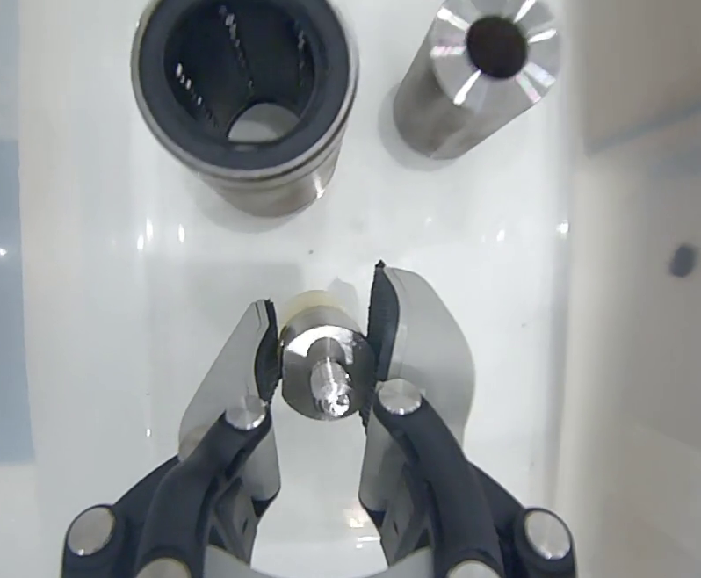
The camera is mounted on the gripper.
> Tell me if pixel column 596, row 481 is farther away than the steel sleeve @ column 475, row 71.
Yep.
